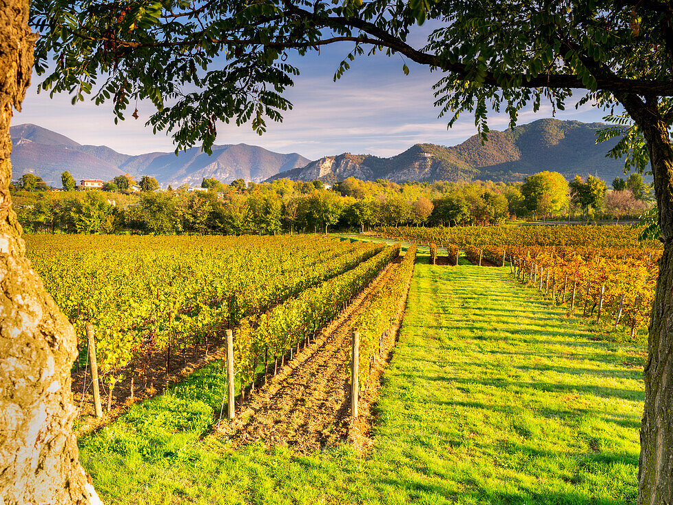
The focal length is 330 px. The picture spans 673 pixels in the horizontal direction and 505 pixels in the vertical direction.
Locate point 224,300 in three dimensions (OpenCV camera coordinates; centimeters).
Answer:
(-475, 200, 1350)

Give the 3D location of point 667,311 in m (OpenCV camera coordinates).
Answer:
(2.83, 0.50, 2.93)

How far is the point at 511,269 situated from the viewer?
2694cm

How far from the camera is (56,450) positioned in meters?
1.54

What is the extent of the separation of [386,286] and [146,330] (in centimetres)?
839

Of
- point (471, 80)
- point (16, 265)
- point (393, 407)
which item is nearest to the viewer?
point (16, 265)

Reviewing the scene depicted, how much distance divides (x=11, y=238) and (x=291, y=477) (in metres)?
4.76

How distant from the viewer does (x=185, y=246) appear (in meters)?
36.5

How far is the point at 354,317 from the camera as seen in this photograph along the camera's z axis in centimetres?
1332

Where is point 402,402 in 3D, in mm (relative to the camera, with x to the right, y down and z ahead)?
(1407, 3235, 7126)

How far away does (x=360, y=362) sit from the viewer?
751 cm

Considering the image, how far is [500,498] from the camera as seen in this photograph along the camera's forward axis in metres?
4.45

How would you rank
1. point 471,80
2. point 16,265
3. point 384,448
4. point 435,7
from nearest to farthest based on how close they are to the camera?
point 16,265 < point 471,80 < point 435,7 < point 384,448

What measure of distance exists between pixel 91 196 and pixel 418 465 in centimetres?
9334

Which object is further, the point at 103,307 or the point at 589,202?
the point at 589,202

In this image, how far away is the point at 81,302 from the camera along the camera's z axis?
10.1 meters

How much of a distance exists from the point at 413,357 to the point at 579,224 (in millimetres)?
75044

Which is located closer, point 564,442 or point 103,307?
point 564,442

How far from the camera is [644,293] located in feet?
36.5

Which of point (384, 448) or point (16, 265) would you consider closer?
point (16, 265)

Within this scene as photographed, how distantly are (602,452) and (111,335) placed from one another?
9436 millimetres

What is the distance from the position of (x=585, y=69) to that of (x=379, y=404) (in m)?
6.55

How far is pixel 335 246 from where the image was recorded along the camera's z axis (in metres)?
34.7
